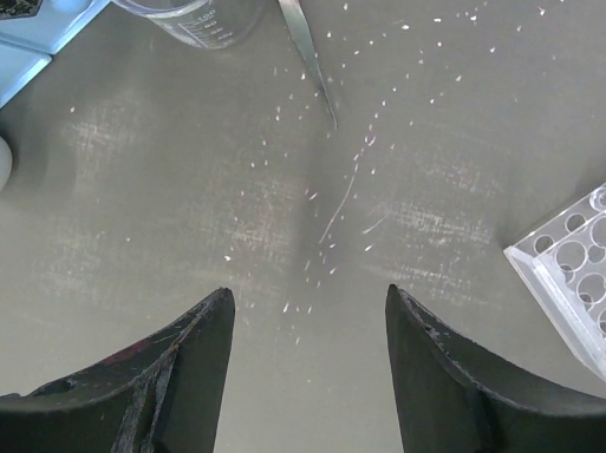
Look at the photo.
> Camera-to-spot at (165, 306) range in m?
0.259
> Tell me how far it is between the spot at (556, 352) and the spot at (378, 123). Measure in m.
0.158
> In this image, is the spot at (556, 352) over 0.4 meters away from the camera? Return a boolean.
False
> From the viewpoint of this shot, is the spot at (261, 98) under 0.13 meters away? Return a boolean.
False
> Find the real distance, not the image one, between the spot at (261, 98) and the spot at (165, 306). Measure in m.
0.124
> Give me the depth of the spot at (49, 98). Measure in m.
0.246
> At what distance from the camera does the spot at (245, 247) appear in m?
0.250
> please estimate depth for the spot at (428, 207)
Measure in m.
0.239
